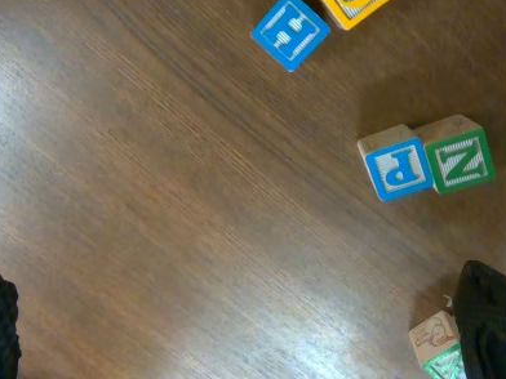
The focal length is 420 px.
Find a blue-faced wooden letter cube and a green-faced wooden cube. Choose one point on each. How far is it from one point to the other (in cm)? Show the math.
Blue-faced wooden letter cube: at (393, 151), depth ~ 22.4 cm
Green-faced wooden cube: at (452, 138), depth ~ 21.7 cm
Offset across the image ~ 2.9 cm
Depth offset = 22.4 - 21.7 = 0.7 cm
Straight-line distance = sqrt(offset across the image**2 + depth offset**2) = sqrt(2.9**2 + 0.7**2) = 3.0 cm
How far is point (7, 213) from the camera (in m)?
0.32
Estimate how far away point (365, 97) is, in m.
0.25
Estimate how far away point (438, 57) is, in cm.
23.4
